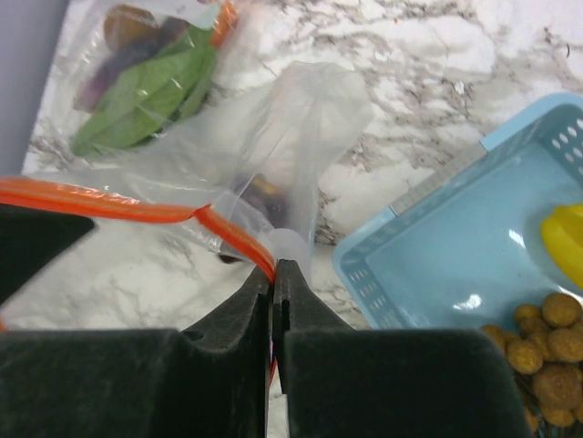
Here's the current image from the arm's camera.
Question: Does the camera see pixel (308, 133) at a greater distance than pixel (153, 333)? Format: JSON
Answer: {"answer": true}

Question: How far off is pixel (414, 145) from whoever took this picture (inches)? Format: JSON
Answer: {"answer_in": 13.9}

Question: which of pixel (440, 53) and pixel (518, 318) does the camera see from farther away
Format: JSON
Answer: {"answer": "pixel (440, 53)"}

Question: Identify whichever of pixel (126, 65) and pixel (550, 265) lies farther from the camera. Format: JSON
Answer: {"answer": "pixel (126, 65)"}

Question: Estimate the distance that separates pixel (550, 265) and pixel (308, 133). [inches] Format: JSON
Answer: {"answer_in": 10.3}

